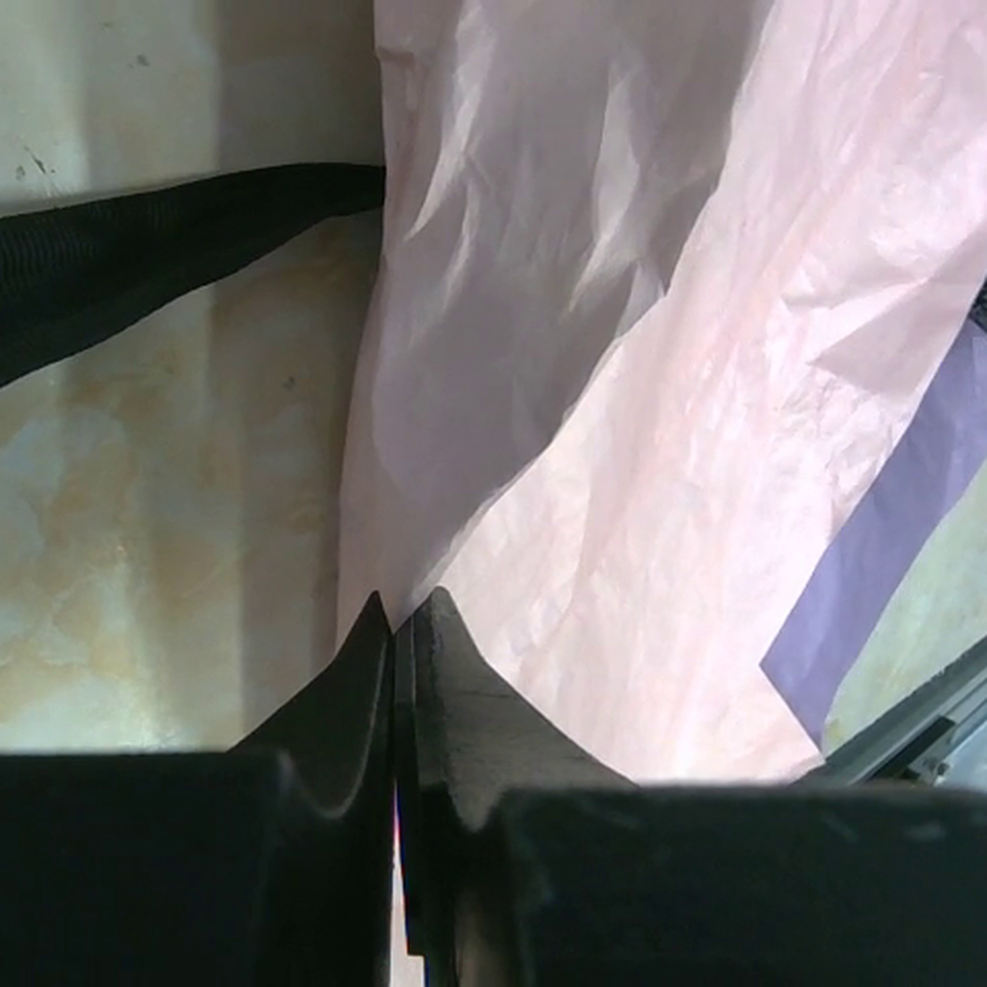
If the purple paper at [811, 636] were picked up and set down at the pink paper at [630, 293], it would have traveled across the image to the left.
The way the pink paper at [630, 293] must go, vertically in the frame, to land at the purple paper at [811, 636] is down.
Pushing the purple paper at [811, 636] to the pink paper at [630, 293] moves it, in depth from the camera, closer
